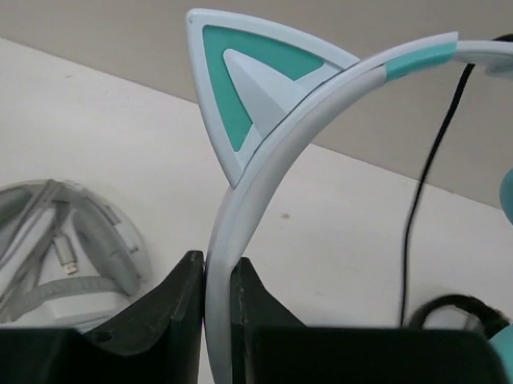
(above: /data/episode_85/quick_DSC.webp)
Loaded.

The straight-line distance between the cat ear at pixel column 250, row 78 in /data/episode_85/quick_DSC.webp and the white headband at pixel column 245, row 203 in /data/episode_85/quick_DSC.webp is 4 centimetres.
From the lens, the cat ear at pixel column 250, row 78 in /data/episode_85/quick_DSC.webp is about 13 centimetres away.
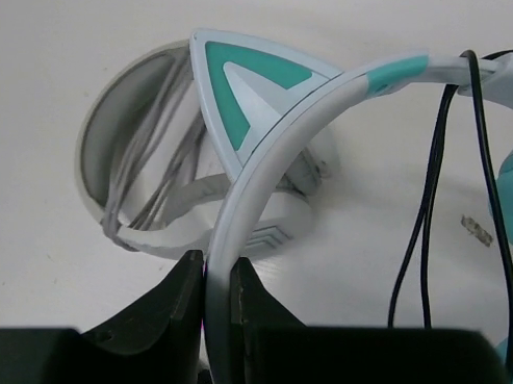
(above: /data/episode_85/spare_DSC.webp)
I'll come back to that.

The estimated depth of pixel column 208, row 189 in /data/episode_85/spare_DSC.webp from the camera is 29 centimetres.
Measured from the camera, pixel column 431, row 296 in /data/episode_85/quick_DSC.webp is 61 centimetres away.
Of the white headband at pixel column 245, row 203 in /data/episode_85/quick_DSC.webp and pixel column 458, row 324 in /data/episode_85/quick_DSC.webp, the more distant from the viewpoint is pixel column 458, row 324 in /data/episode_85/quick_DSC.webp.
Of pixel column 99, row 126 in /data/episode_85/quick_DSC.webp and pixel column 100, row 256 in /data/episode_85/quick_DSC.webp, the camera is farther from pixel column 99, row 126 in /data/episode_85/quick_DSC.webp.
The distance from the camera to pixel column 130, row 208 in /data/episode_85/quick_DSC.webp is 53 centimetres.
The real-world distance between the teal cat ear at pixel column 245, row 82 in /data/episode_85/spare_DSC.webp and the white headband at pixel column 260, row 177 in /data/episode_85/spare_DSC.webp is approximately 3 centimetres.
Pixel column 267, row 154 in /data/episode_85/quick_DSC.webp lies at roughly 13 centimetres from the camera.
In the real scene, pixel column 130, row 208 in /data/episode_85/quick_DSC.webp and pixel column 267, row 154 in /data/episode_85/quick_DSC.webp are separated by 43 centimetres, point to point.
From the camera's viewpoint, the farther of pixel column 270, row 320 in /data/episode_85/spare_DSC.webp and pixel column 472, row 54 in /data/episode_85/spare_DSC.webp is pixel column 472, row 54 in /data/episode_85/spare_DSC.webp.
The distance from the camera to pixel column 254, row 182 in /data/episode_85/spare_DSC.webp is 13 centimetres.
